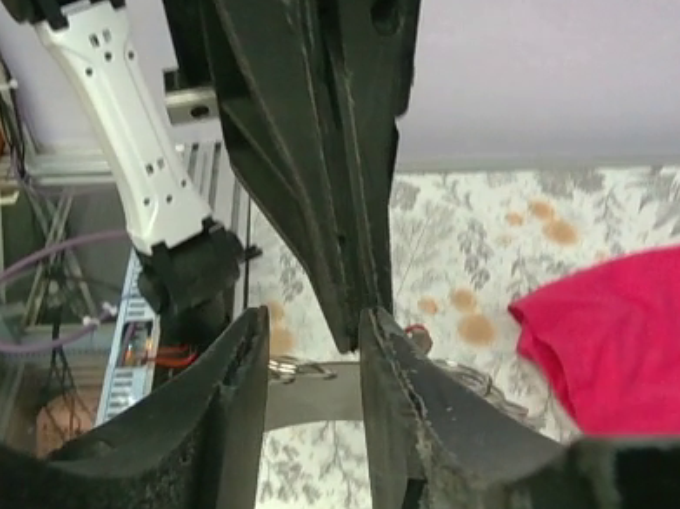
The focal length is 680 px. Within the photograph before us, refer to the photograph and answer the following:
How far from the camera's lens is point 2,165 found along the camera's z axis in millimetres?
852

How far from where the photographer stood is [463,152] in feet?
3.058

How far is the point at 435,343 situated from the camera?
0.684m

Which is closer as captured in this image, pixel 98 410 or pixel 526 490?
pixel 526 490

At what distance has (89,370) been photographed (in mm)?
658

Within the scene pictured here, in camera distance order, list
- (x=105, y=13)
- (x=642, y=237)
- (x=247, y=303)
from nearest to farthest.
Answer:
(x=105, y=13), (x=247, y=303), (x=642, y=237)

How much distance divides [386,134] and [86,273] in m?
0.651

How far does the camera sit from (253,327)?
126mm

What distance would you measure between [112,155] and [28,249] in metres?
0.314

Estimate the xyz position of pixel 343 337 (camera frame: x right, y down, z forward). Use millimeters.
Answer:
(1, 21, 175)

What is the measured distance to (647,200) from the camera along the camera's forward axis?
0.831 m

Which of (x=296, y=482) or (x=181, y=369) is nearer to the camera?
(x=296, y=482)

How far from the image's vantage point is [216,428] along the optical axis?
0.275 feet

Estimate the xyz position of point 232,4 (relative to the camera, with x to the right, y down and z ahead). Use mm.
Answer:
(-24, -56, 149)

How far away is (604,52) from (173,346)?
61.4 cm

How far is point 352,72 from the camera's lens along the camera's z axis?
159mm

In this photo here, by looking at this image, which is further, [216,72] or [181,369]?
[181,369]

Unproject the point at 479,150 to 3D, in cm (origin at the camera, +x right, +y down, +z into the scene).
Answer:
(18.9, -14.3, 93.1)

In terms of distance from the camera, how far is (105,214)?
0.818 metres

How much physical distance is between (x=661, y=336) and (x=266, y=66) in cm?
62.2

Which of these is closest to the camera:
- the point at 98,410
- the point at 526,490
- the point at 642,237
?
the point at 526,490

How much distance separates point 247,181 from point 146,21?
65.0 centimetres

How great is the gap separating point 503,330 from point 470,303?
0.148ft
